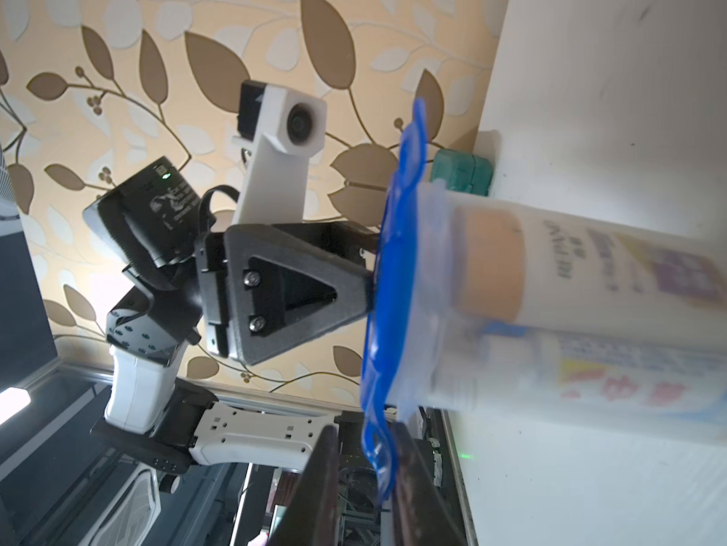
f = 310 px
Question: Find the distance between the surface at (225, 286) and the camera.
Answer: That's 17 centimeters.

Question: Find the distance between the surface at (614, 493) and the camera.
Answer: That's 17 centimeters.

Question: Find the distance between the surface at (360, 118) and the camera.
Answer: That's 54 centimeters.

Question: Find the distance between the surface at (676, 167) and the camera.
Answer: That's 15 centimeters.

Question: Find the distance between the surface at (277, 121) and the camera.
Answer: That's 17 centimeters.

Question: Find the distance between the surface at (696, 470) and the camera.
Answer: That's 13 centimeters.

